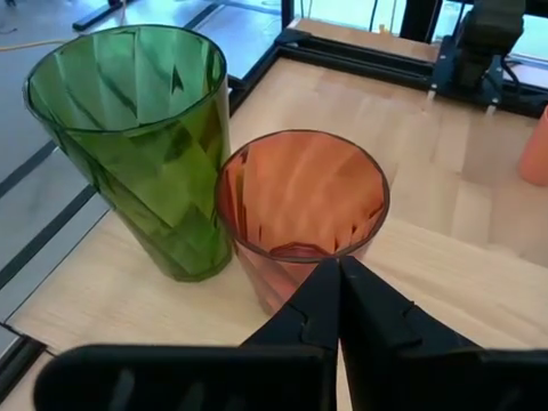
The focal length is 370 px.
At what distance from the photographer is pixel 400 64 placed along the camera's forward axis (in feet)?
2.391

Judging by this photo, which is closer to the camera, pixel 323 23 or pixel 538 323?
pixel 538 323

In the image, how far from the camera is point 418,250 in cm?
29.6

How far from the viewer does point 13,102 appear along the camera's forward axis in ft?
6.843

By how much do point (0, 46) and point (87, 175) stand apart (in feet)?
9.896

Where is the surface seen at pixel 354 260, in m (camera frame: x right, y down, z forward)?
(0.022, 0.015, 0.100)

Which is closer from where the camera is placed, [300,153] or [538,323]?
[300,153]

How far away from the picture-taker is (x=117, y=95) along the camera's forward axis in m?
0.221

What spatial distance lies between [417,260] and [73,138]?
0.249 metres

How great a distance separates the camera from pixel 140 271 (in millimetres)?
296

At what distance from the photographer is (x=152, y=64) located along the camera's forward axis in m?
0.219

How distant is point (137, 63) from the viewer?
0.218 meters

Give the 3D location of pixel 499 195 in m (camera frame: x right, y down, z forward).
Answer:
(0.330, -0.014, 0.514)

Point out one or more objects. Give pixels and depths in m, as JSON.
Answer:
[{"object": "red-orange tumbler", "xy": [300, 206], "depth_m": 0.243}]

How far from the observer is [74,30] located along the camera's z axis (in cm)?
263.9

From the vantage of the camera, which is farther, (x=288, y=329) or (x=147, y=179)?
(x=147, y=179)

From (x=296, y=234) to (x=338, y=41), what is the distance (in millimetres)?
664
